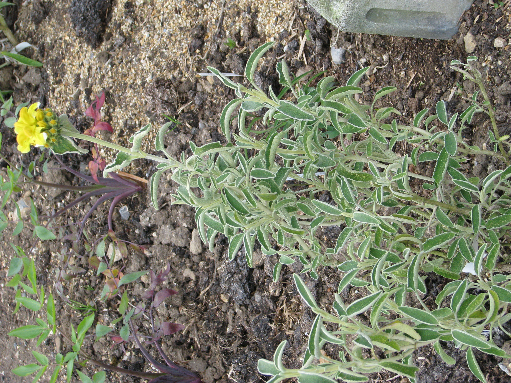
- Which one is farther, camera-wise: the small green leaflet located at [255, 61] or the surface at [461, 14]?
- The surface at [461, 14]
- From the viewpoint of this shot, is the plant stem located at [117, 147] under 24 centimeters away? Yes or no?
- No
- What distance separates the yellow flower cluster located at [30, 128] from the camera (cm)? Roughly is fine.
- Around 55 centimeters
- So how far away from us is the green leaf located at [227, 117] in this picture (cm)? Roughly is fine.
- Around 59 centimeters
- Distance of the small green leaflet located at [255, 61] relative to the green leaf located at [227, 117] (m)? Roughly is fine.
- Around 0.07 meters
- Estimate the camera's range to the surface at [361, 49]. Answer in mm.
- Around 823 millimeters
